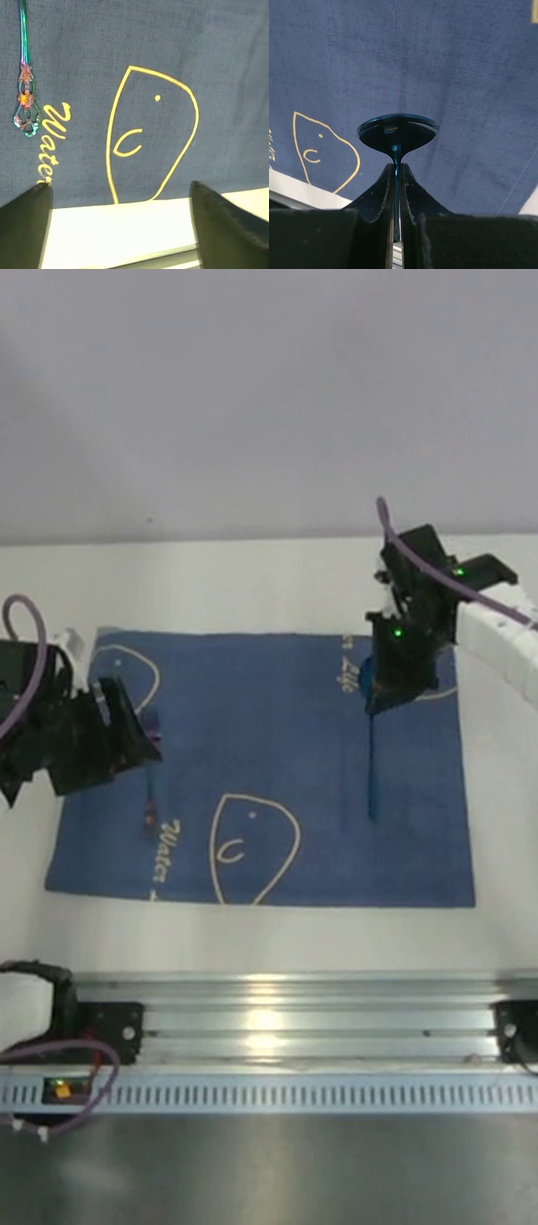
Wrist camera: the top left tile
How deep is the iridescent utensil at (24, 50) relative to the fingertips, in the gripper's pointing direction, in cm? 15.0
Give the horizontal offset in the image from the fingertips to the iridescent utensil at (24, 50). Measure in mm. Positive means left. +80
